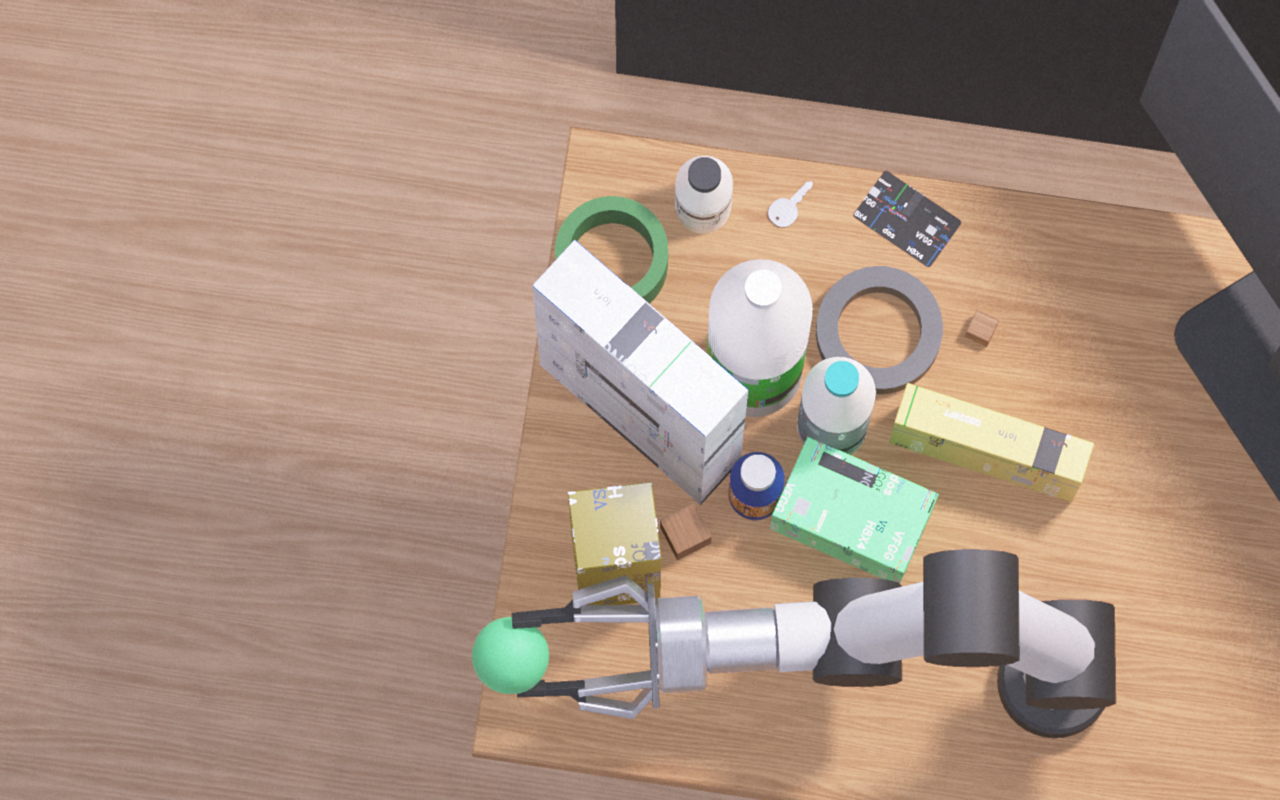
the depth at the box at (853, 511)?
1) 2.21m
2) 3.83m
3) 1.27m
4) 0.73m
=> 2)
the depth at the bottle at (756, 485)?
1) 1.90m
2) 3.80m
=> 2)
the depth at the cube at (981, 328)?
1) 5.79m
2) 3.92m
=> 2)
